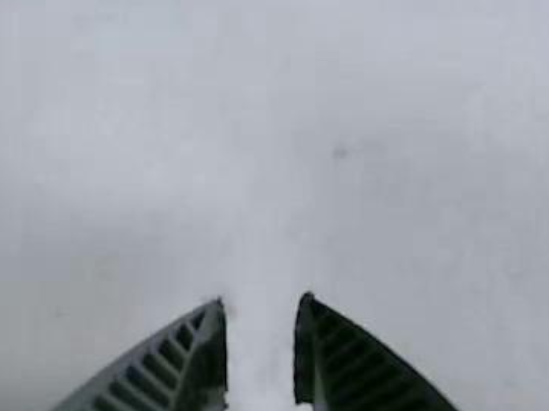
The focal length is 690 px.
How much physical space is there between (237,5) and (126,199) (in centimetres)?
7.4

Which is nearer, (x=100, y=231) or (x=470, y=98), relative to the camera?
(x=100, y=231)

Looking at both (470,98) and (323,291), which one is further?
(470,98)

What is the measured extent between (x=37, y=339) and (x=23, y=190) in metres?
0.04

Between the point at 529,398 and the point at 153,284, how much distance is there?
0.10 metres

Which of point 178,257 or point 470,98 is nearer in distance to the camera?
point 178,257

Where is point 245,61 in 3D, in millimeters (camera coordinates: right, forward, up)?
(-9, 208, 44)

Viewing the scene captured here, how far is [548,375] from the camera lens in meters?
0.18

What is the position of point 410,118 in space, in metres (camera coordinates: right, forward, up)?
(0.041, 0.210, 0.027)

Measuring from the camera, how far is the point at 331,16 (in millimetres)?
220

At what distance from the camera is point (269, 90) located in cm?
20.5

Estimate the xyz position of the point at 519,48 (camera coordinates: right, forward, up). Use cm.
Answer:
(8.1, 22.8, 5.2)

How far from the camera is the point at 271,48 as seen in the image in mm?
211

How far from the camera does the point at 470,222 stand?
199mm

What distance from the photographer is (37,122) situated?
188 millimetres

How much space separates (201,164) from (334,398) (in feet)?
0.34

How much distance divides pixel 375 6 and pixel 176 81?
0.236 feet

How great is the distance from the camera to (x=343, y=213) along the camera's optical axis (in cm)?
19.3

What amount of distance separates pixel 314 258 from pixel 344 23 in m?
0.08

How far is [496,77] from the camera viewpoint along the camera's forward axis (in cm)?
22.1

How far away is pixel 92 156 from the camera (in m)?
0.19
